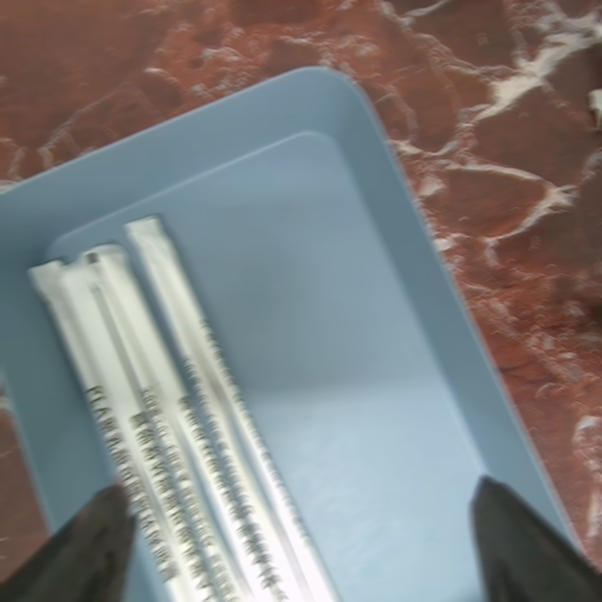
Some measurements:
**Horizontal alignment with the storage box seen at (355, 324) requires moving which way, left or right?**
right

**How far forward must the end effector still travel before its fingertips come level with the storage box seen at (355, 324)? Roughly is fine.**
approximately 11 cm

